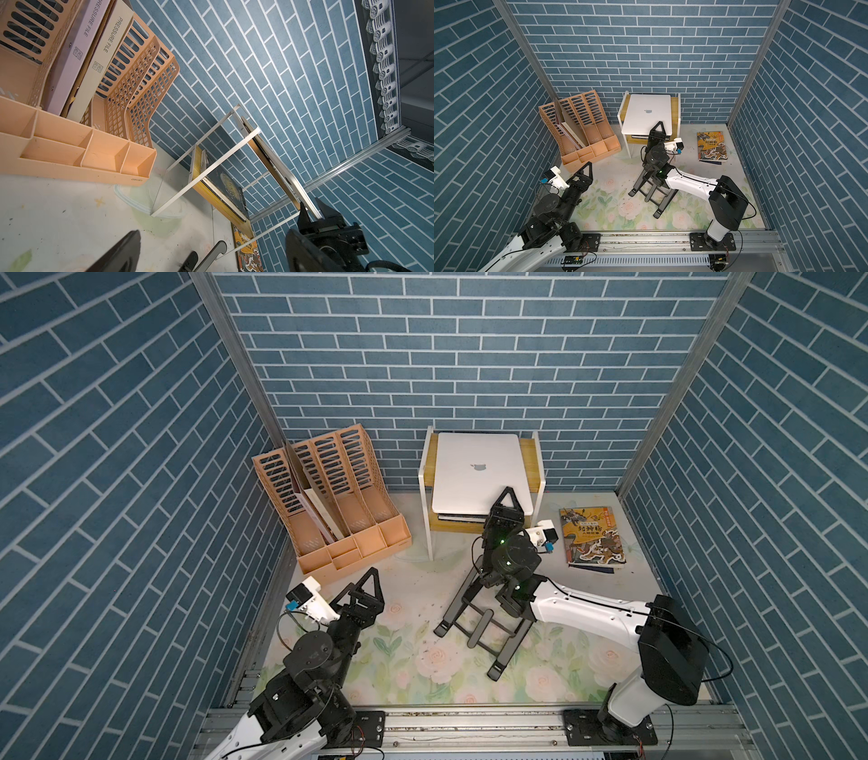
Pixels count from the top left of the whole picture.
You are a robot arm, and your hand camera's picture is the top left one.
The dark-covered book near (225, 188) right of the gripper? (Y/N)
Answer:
Y
